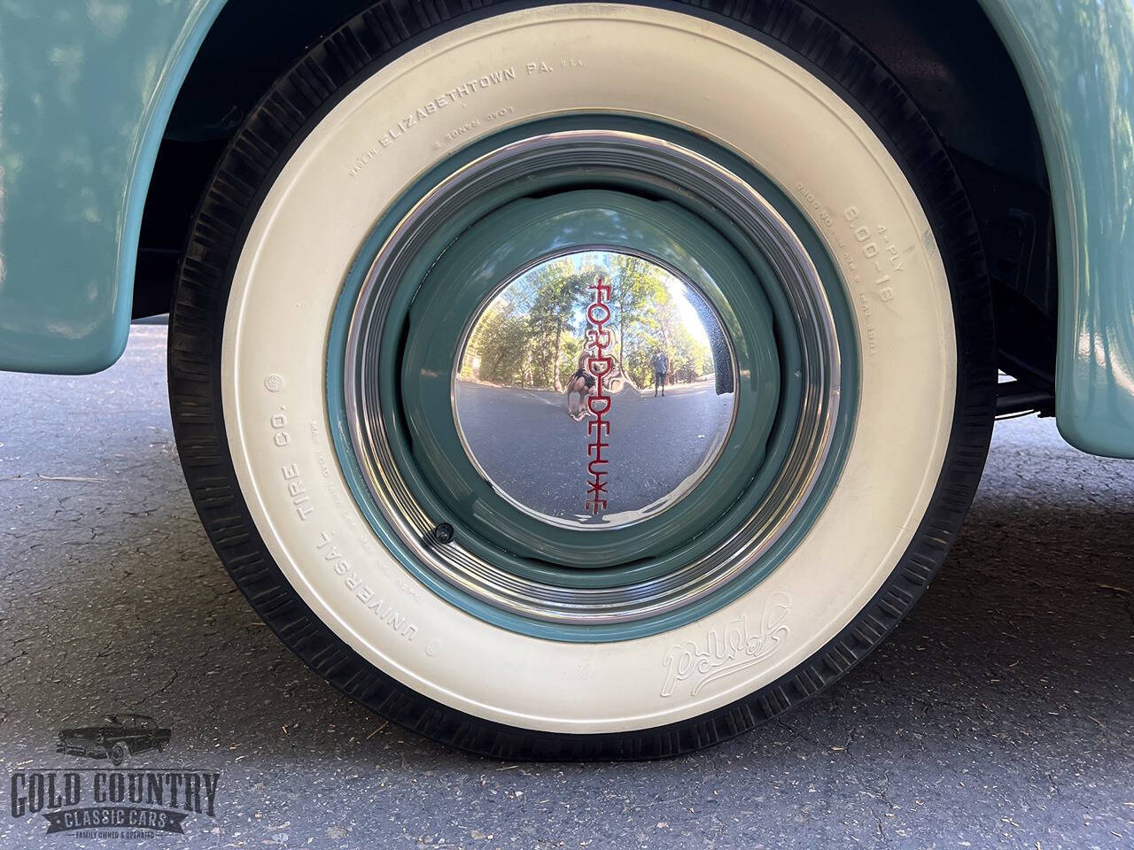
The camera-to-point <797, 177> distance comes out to 41 in.
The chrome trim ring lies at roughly 43 in from the camera.
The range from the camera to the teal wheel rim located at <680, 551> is 45 in.
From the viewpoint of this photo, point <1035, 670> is 50 in away.
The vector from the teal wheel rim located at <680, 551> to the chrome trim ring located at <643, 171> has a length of 13 in.
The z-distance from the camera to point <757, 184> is 42 in.
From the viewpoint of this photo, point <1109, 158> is 38 in away.
